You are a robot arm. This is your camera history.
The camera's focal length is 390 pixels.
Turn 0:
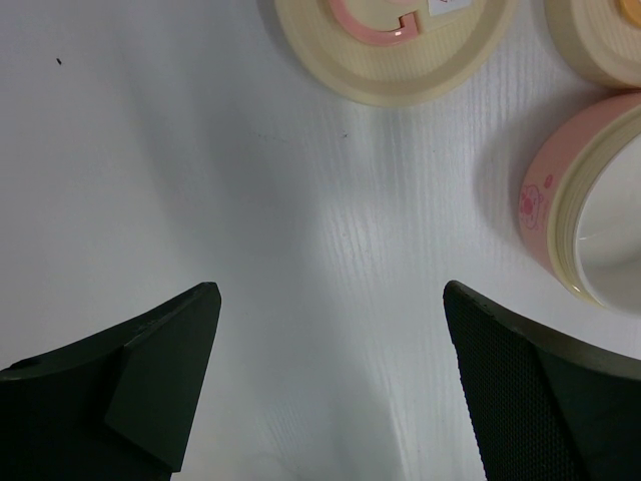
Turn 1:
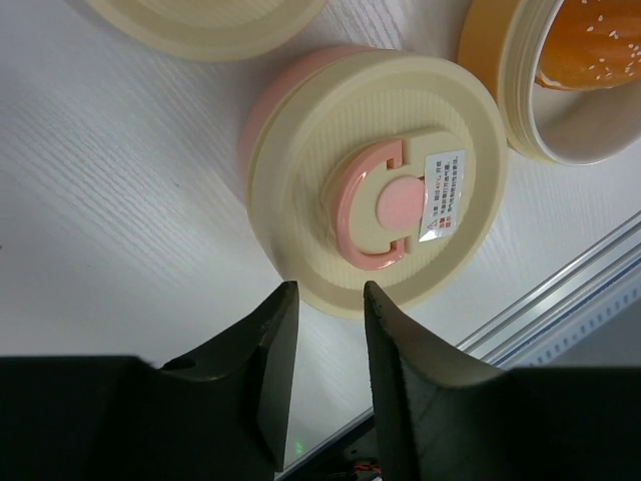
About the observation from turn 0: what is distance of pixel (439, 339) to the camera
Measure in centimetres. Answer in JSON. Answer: {"value_cm": 27.0}
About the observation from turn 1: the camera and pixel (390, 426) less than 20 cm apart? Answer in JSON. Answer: {"value": true}
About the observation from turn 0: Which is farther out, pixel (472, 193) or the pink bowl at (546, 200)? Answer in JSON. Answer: {"value": "pixel (472, 193)"}
